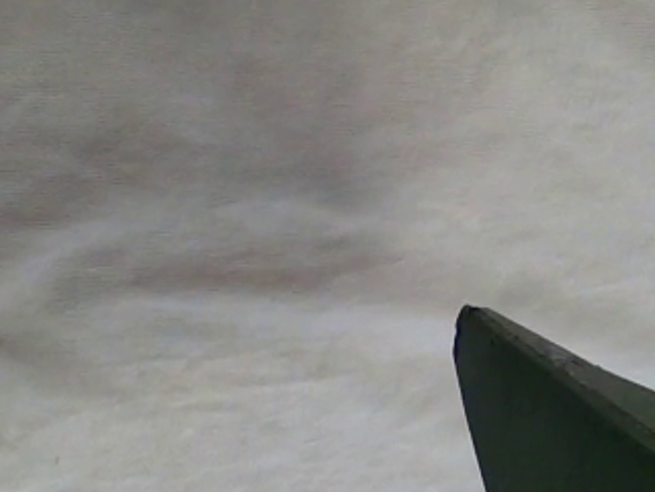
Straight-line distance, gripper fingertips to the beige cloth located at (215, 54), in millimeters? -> 51 mm
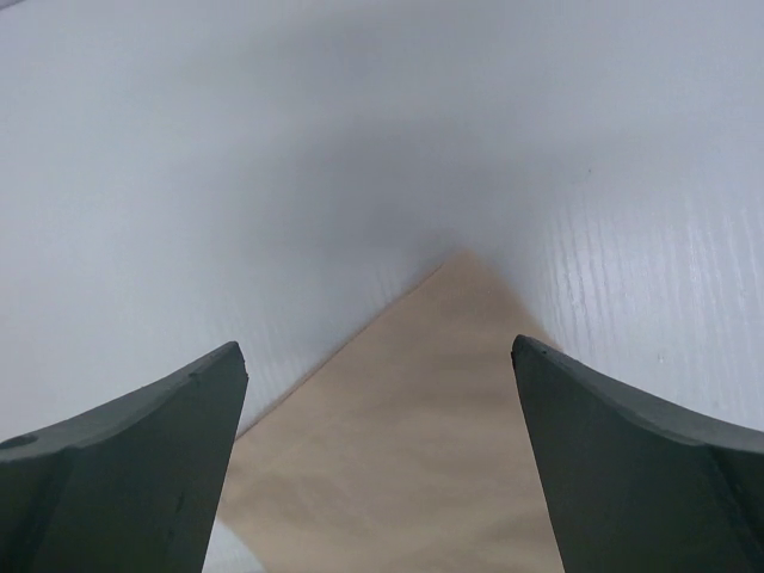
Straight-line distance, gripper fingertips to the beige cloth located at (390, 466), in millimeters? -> 106 mm
